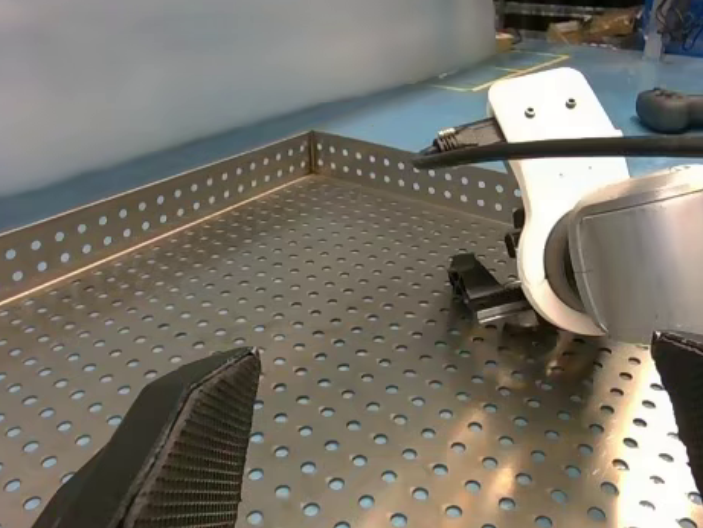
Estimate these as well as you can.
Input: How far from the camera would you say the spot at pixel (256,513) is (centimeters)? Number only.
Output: 22.7
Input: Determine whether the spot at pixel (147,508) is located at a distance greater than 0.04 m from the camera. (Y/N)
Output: Y.
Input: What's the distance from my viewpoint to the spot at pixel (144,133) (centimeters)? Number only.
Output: 60.1
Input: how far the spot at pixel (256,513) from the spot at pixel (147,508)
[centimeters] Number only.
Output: 17.5
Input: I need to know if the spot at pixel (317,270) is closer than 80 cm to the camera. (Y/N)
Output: Y.
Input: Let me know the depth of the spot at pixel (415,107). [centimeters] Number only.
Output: 75.8
